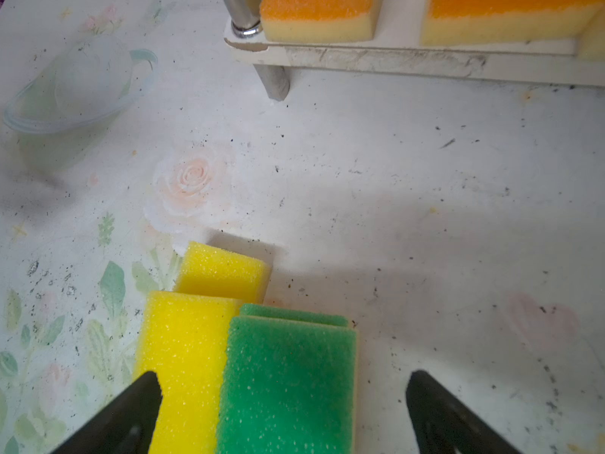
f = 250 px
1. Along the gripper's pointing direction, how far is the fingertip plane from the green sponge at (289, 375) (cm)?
2.3
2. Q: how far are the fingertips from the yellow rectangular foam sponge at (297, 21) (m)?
0.178
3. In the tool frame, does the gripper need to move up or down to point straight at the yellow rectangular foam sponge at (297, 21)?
up
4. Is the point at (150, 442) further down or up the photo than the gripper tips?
Down.
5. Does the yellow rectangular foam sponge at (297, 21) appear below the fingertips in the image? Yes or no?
No.
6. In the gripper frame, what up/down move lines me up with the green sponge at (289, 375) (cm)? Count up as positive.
-2.7
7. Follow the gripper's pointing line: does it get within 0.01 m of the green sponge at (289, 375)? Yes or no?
No.
